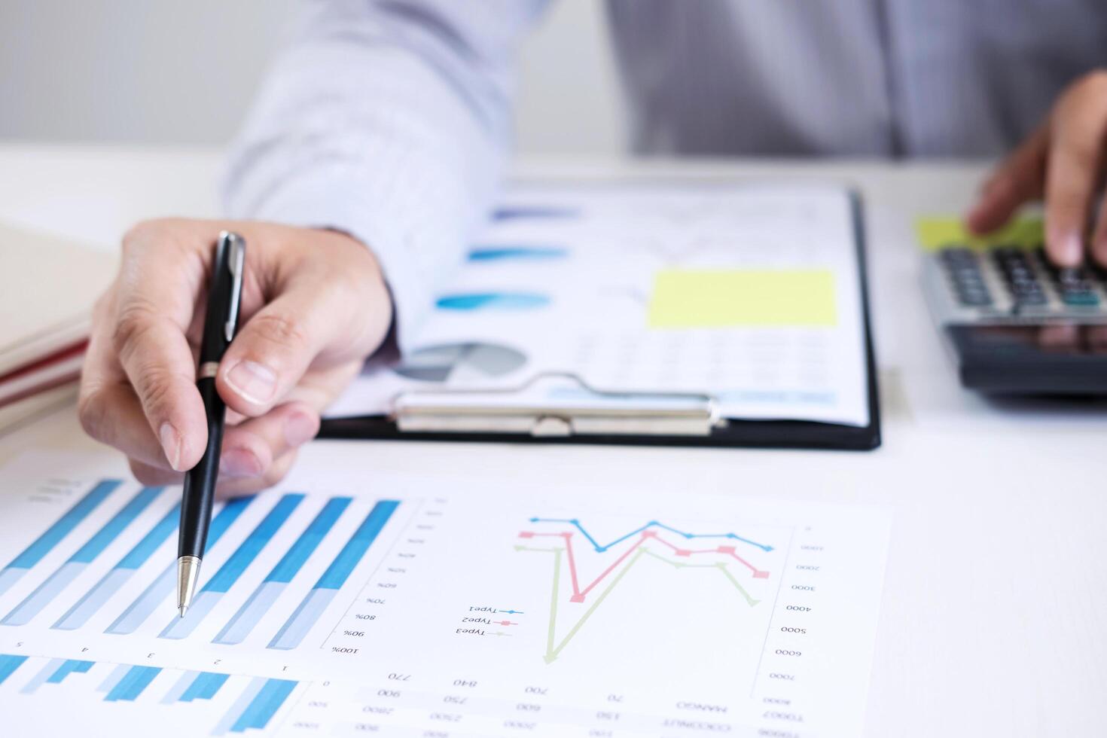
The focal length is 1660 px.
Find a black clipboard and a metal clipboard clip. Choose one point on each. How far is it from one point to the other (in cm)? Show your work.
Black clipboard: pixel (709, 437), depth ≈ 57.2 cm
Metal clipboard clip: pixel (555, 412), depth ≈ 58.3 cm
Gap across the image ≈ 5.4 cm
Depth gap = 58.3 − 57.2 = 1.1 cm
Total distance = √(gap across the image² + depth gap²) = √(5.4² + 1.1²) = 5.5 cm
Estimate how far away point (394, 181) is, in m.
0.691
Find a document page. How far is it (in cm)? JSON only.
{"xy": [652, 302], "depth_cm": 66.5}
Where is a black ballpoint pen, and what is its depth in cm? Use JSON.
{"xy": [214, 410], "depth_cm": 53.4}
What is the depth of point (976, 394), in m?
0.599
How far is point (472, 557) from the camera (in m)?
0.516
